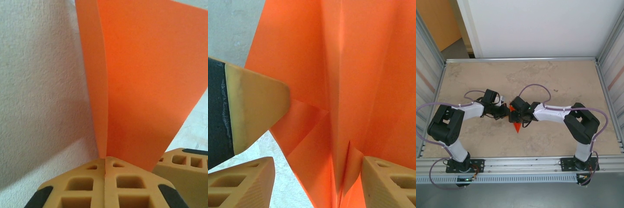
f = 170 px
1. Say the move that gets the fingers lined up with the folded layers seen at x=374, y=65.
right 1.2 inches, then up 1.9 inches
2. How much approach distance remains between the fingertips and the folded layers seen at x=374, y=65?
approx. 1.0 inches
